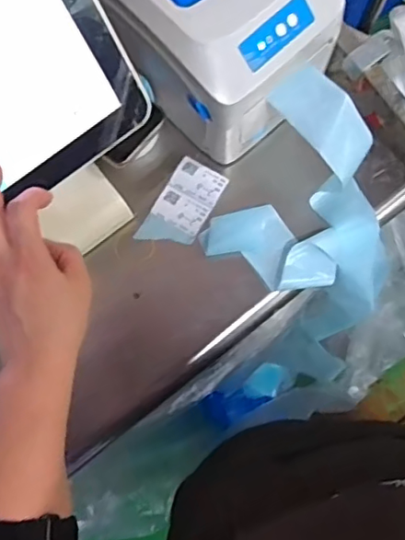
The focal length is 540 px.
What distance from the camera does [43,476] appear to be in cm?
36.4

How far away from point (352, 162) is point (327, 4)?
15.3cm

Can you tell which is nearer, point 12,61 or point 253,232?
point 12,61

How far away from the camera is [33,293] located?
381 millimetres

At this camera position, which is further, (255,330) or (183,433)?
(183,433)

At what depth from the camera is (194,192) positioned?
0.625m

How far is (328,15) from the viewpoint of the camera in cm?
52.7

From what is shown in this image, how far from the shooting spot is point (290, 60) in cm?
51.4

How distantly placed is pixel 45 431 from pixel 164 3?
370mm

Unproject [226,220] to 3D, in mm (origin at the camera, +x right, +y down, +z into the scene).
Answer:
(28, -55, 604)

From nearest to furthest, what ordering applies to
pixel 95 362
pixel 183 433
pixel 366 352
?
1. pixel 95 362
2. pixel 366 352
3. pixel 183 433

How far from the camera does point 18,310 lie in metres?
0.382

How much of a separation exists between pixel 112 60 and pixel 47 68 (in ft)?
0.176

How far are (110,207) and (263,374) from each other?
659 mm

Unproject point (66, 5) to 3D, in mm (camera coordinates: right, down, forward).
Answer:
(-102, -199, 412)

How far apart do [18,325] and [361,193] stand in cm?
40.3

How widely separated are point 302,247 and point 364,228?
0.080m

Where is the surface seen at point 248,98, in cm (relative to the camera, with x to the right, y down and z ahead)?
(4.4, -16.4, 52.2)

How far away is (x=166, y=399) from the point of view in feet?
2.038

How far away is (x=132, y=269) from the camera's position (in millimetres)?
687

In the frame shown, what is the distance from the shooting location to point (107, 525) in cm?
70.1

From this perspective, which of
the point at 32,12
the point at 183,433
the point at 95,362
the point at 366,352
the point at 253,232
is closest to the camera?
the point at 32,12
